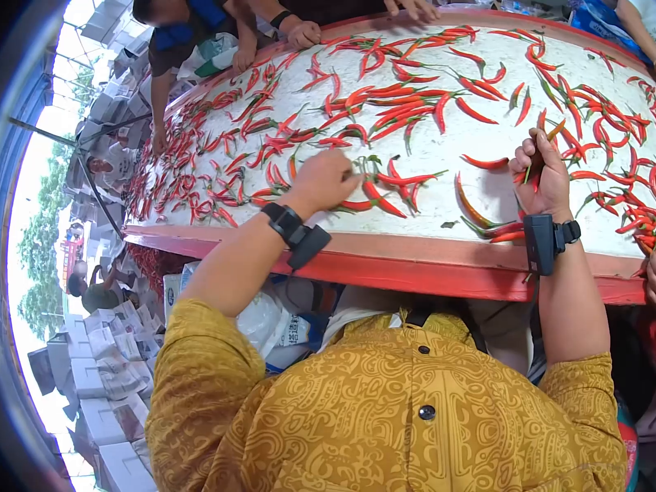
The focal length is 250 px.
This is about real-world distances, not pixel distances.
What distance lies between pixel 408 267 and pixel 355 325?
0.163 m

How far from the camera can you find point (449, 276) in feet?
1.019

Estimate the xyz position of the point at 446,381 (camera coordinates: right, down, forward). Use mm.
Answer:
(95, 114, 171)

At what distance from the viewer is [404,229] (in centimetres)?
36.0

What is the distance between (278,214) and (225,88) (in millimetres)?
681

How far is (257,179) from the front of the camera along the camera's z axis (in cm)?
51.2

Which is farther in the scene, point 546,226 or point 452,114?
point 452,114

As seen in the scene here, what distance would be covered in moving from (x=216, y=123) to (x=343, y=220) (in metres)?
0.564

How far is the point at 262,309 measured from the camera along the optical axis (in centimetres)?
53.2

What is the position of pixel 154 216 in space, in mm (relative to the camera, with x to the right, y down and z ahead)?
(-636, -107, 751)

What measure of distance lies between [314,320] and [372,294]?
0.974ft

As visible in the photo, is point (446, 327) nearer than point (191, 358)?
No

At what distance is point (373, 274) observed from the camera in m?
0.352

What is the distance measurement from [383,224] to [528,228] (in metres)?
0.212

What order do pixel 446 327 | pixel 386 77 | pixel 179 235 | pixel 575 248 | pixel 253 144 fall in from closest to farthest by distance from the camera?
pixel 575 248, pixel 446 327, pixel 386 77, pixel 253 144, pixel 179 235

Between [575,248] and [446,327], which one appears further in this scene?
[446,327]

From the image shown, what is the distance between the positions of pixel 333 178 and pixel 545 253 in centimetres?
28.9

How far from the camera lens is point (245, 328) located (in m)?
0.491

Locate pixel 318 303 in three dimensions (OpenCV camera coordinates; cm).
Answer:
(-3.0, 17.7, 76.3)

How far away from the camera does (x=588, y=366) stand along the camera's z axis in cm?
14.0

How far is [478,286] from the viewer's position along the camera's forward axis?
29.2cm

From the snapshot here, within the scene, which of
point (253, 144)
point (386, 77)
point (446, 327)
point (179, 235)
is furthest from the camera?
point (179, 235)

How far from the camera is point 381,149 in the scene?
397mm
